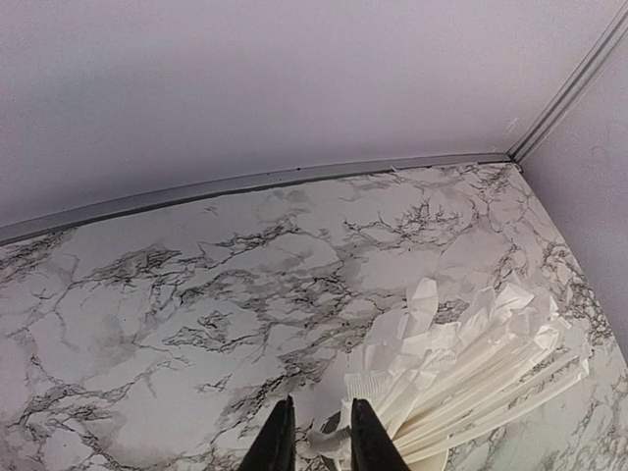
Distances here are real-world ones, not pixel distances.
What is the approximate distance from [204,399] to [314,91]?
346 millimetres

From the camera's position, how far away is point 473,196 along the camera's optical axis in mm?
522

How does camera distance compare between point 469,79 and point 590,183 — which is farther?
point 590,183

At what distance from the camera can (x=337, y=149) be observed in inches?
18.30

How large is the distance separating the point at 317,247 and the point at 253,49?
0.231 metres

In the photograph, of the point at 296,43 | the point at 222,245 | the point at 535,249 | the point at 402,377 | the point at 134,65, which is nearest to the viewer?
the point at 402,377

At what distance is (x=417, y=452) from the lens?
0.204 meters

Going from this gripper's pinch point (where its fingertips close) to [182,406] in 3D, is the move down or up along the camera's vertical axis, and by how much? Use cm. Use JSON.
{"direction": "down", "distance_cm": 9.9}

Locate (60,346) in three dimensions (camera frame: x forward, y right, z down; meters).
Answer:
(0.251, -0.262, 0.105)

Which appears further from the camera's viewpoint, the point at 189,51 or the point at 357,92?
the point at 357,92

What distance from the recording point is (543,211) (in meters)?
0.573

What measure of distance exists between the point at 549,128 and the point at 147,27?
0.754 meters

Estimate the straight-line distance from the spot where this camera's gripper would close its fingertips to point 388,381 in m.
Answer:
0.031

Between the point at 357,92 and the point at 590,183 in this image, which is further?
the point at 590,183

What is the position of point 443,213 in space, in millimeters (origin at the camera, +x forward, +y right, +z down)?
(479, 187, -44)

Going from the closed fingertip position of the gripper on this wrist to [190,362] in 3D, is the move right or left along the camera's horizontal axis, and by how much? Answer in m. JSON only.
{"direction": "left", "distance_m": 0.125}

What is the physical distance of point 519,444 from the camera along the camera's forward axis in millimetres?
313

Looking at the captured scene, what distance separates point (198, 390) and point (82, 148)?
27.7 centimetres

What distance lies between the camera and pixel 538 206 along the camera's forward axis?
57.6cm

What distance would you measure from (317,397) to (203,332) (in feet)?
0.423

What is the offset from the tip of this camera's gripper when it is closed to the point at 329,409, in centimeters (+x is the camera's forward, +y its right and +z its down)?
(20.3, 0.8, 11.1)

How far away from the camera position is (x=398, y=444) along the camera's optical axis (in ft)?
0.688

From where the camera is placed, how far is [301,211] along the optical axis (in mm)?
411

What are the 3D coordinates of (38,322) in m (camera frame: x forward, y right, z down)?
(0.254, -0.296, 0.084)

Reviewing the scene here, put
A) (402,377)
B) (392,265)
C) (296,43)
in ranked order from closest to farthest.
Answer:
(402,377) → (296,43) → (392,265)

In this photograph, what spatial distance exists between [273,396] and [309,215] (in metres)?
0.220

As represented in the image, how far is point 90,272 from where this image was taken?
0.984 feet
